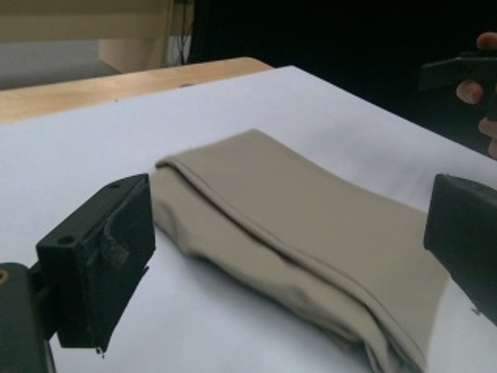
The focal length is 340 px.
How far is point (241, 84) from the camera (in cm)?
52.2
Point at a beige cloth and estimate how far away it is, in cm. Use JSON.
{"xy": [316, 240], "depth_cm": 27.6}
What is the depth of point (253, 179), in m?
0.32
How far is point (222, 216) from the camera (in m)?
0.27
